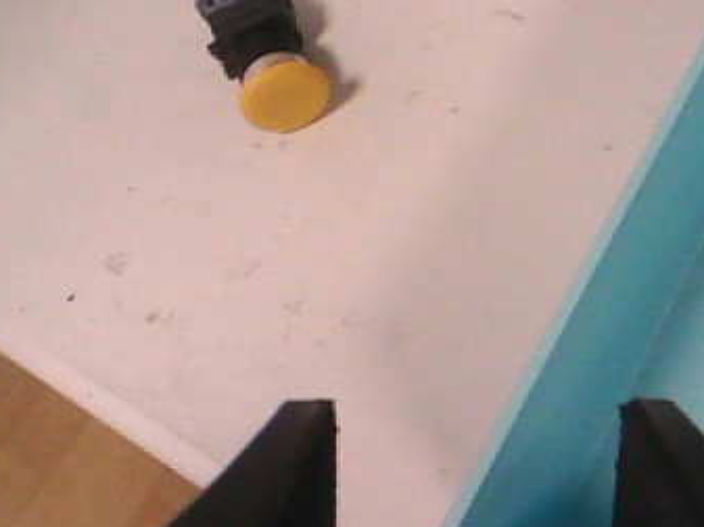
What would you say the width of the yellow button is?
3.8 centimetres
